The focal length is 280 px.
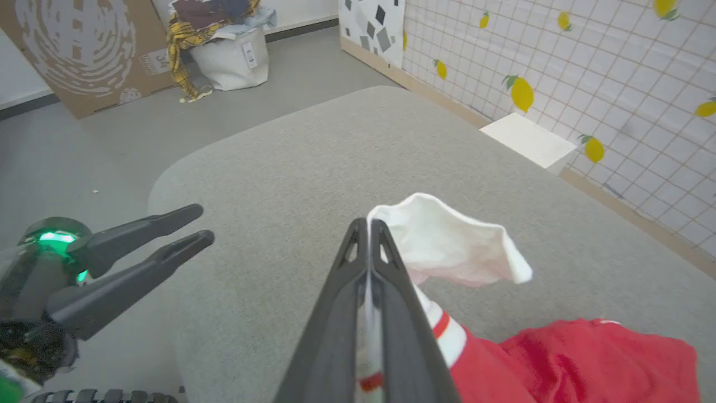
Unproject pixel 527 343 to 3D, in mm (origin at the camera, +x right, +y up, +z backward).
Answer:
(126, -106, -201)

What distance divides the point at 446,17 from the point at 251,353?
1096 millimetres

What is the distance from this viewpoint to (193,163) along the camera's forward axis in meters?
0.45

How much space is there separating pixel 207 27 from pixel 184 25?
0.09m

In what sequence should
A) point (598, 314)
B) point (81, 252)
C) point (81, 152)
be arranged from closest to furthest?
point (81, 252)
point (598, 314)
point (81, 152)

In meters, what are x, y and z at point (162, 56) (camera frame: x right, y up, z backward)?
(-0.961, 0.708, -1.325)

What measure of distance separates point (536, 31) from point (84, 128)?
1852 millimetres

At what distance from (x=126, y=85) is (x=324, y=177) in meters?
1.54

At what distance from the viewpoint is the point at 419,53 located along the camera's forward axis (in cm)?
110.4

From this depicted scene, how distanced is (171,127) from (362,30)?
1003 mm

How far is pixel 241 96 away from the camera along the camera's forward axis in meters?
1.34

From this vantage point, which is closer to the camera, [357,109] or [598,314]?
[598,314]

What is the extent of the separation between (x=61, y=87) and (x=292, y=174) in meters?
1.56

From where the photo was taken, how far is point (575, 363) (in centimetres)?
17.7

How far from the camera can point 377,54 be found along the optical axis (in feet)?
4.38

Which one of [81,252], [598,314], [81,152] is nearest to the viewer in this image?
[81,252]

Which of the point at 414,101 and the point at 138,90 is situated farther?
the point at 138,90

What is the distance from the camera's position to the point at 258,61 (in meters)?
1.33

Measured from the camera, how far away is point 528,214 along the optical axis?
12.90 inches

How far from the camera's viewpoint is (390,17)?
114.6cm

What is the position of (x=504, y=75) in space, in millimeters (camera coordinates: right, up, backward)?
(459, 387, -849)

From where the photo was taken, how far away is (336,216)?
0.34m

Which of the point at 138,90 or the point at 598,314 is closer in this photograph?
the point at 598,314
